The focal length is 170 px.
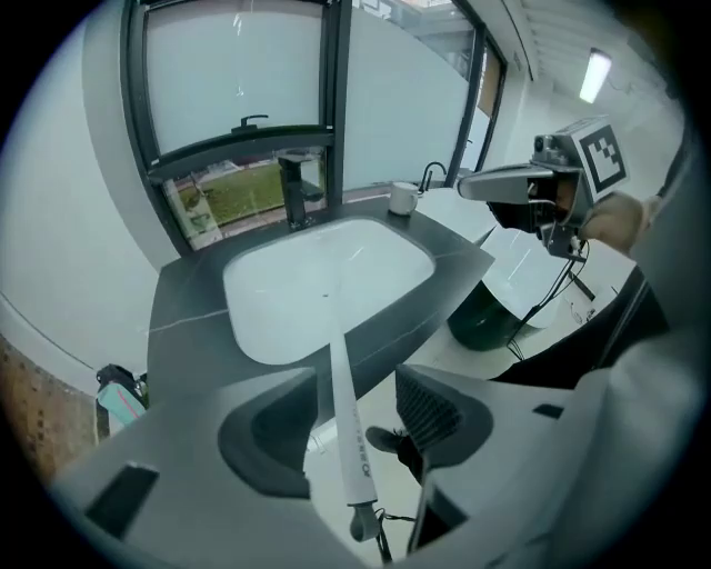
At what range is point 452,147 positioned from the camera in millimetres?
2248

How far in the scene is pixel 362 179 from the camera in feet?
5.423

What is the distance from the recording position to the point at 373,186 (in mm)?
1814

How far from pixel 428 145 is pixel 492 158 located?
9.266ft

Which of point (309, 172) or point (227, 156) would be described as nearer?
point (227, 156)

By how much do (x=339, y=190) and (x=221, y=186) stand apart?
932 millimetres

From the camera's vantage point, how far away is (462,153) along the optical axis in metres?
2.398

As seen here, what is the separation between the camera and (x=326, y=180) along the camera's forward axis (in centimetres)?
129.3

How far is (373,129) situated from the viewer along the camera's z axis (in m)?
1.322

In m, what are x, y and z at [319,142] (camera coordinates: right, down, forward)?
(-0.274, -0.947, 0.929)

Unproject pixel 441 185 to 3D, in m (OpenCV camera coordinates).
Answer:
(1.583, -1.891, 2.806)

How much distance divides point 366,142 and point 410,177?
0.993 metres

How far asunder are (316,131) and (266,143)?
390mm

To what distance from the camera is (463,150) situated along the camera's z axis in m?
2.357

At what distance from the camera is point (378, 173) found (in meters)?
1.731

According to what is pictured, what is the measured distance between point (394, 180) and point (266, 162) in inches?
63.00

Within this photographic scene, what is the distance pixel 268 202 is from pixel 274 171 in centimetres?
23.4

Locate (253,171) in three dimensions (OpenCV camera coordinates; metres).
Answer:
(-0.713, -0.746, 0.899)

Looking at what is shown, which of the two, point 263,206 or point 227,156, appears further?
point 263,206

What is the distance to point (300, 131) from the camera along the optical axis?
85.1 centimetres
